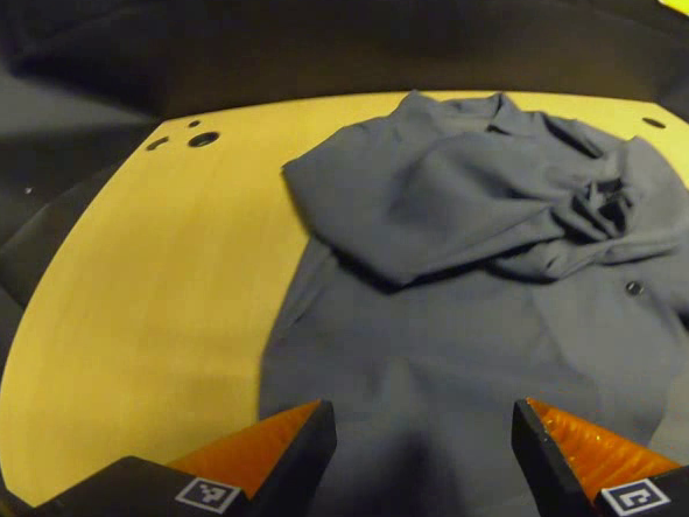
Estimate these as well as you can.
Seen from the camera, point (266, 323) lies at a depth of 0.271 m.
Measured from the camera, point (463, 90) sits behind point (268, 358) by 0.378 m.
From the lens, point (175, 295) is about 0.304 m away.
